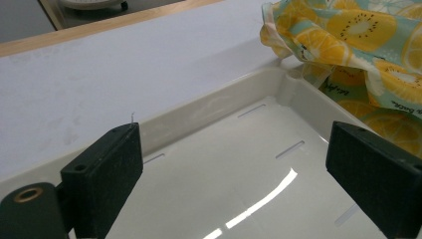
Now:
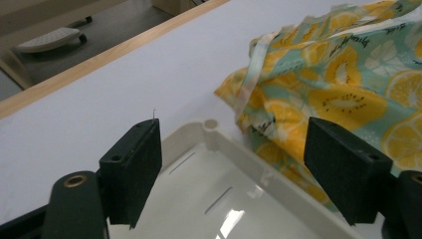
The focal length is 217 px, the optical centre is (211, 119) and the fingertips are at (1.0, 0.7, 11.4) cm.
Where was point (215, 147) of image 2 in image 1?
[288, 103]
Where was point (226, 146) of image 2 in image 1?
[304, 101]
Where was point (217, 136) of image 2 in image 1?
[299, 88]
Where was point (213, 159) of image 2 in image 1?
[283, 114]
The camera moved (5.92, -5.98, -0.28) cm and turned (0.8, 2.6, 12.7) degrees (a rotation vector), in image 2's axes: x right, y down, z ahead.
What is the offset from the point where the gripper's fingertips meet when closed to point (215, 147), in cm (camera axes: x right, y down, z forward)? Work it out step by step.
Same point in image 1: (288, 103)
Lens distortion: small
With the camera's turn undone = (288, 103) rotated by (-0.8, -2.6, -12.7) degrees = (272, 91)
Disparity in x = 272 - 215 = 57 px
Pixels from centre = 272 - 211 = 61 px
Depth = (focal length * move right - pixels from centre * move ahead) / disparity = (217 * 5.92 - 61 * (-0.28)) / 57 = (1284.64 - (-17.08)) / 57 = 1301.72 / 57 = 22.8 cm
Right of the camera = (x - centre x) * depth / focal length = (215 - 211) * 22.8 / 217 = 0.4 cm
Down from the camera = (y - centre y) * depth / focal length = (147 - 119) * 22.8 / 217 = 2.9 cm
From the fingertips = (right, down, depth) - fingertips = (0.4, 2.9, 22.8) - (1.0, 0.7, 11.4) = (-0.6, 2.2, 11.4) cm
Would closing now pinch that exact spot? no
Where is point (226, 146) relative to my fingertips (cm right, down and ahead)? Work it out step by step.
Same point in image 1: (304, 101)
Lens distortion: small
With the camera's turn undone = (304, 101) rotated by (-0.8, -2.6, -12.7) degrees = (287, 86)
Disparity in x = 287 - 226 = 61 px
Pixels from centre = 287 - 211 = 76 px
Depth = (focal length * move right - pixels from centre * move ahead) / disparity = (217 * 5.92 - 76 * (-0.28)) / 61 = (1284.64 - (-21.28)) / 61 = 1305.92 / 61 = 21.4 cm
Right of the camera = (x - centre x) * depth / focal length = (226 - 211) * 21.4 / 217 = 1.5 cm
Down from the camera = (y - centre y) * depth / focal length = (146 - 119) * 21.4 / 217 = 2.7 cm
From the fingertips = (right, down, depth) - fingertips = (1.5, 2.7, 21.4) - (1.0, 0.7, 11.4) = (0.5, 2.0, 10.0) cm
Would closing now pinch that exact spot? no
